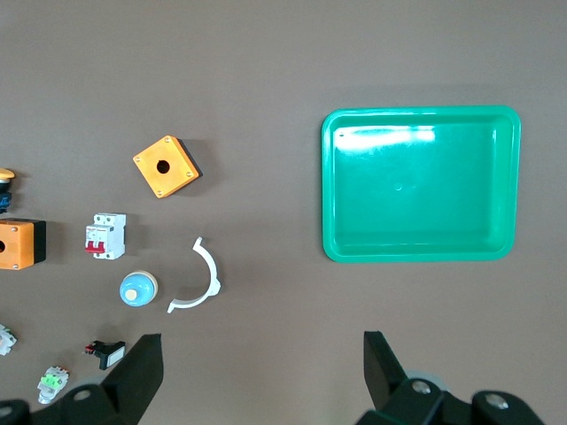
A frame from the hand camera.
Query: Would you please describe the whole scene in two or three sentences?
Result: An empty, shiny green tray lies on a plain grey surface, towards the right. On the left are scattered parts, including orange-yellow and black boxes, a white circuit breaker with a red switch, a blue domed piece and a curved white handle-like piece. Two black gripper fingers reach in from the bottom edge.
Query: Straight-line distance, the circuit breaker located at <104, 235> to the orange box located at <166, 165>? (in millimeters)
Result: 157
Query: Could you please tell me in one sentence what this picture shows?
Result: A robot gripper's view of a grey surface with an empty green tray on the right and various small electrical-looking parts scattered on the left.
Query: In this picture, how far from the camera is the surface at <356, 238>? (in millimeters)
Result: 625
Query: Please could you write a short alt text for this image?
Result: Small electrical-looking parts and an empty green tray on a grey surface, with black gripper fingers below.
